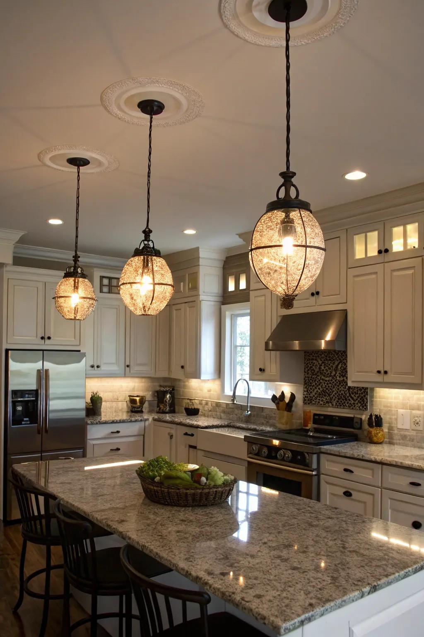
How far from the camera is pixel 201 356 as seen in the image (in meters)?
5.92

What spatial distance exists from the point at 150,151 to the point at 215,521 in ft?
6.34

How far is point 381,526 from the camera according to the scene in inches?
87.4

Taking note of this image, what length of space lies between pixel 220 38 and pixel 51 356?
4.18m

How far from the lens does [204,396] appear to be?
627cm

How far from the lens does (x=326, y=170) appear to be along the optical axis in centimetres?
339

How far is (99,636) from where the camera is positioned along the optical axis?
2.98m

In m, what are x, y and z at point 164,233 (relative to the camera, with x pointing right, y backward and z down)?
(-0.47, -5.23, -0.83)

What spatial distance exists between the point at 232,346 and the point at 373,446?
2323 mm

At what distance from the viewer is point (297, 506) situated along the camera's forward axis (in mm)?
2521

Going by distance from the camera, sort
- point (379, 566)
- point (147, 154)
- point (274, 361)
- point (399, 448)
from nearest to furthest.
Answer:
point (379, 566)
point (147, 154)
point (399, 448)
point (274, 361)

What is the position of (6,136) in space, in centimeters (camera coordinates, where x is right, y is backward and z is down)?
(-112, -292, -99)

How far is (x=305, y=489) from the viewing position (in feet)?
13.1

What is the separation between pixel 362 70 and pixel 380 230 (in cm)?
191

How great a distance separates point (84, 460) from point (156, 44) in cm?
268

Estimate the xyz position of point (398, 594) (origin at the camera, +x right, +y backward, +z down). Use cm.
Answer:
(60, -173, 89)

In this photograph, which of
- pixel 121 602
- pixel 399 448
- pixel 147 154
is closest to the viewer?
pixel 121 602

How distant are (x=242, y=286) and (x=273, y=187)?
6.93ft

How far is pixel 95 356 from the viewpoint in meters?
6.23

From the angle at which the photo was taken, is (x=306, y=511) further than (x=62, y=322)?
No

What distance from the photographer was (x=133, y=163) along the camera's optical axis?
336cm

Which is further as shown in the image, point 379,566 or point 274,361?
point 274,361

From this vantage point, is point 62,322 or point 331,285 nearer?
point 331,285
